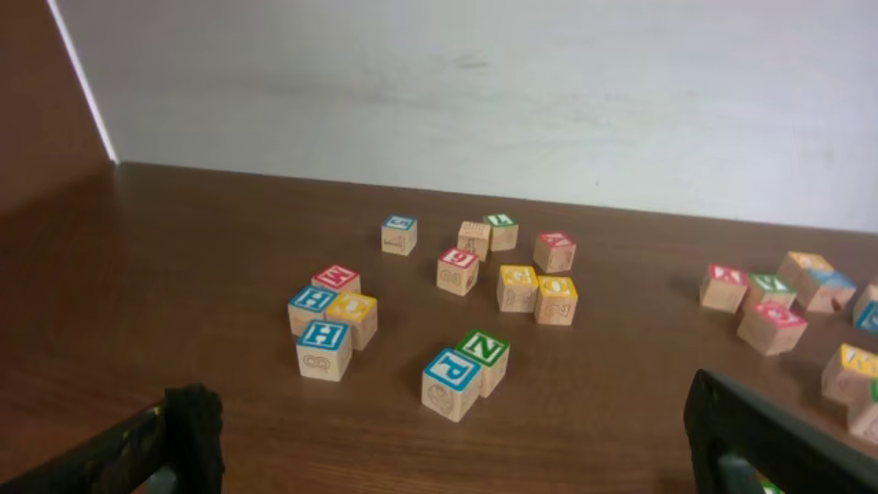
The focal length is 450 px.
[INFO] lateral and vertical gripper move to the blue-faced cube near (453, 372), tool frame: 0.009 m right / 0.129 m down.
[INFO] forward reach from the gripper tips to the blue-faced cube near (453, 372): 0.155 m.
